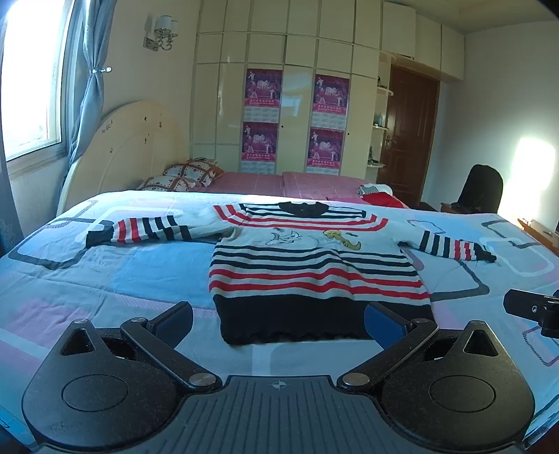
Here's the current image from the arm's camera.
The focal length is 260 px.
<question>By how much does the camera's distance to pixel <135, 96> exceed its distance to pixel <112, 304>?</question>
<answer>The range offset of pixel <135, 96> beyond pixel <112, 304> is 111 cm.</answer>
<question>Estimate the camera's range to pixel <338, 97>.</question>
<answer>Pixel <338, 97> is at a depth of 267 cm.</answer>
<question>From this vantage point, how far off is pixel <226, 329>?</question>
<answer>Pixel <226, 329> lies at roughly 33 cm from the camera.</answer>
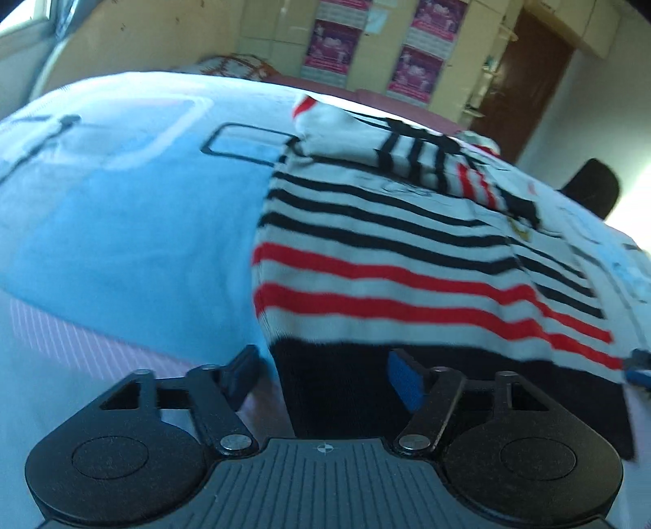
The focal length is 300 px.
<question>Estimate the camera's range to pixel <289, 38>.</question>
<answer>Pixel <289, 38> is at a depth of 197 cm.</answer>
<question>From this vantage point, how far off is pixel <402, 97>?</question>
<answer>Pixel <402, 97> lies at roughly 236 cm from the camera.</answer>
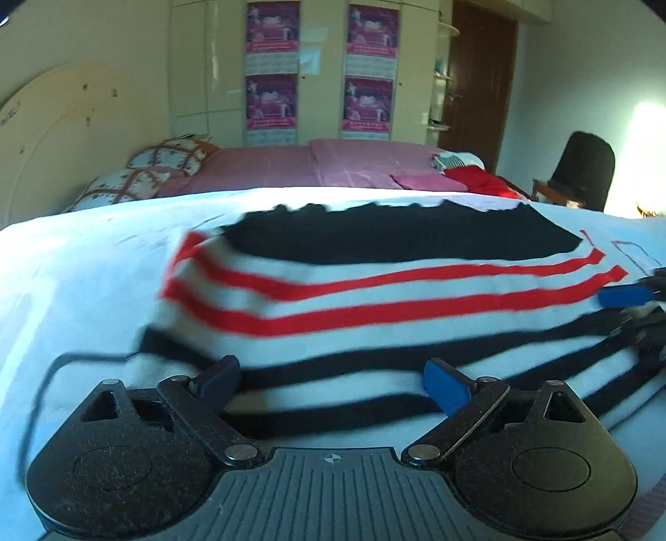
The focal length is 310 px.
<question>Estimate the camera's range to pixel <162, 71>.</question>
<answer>Pixel <162, 71> is at a depth of 166 cm.</answer>
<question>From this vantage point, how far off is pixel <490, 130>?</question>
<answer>Pixel <490, 130> lies at roughly 291 cm from the camera.</answer>
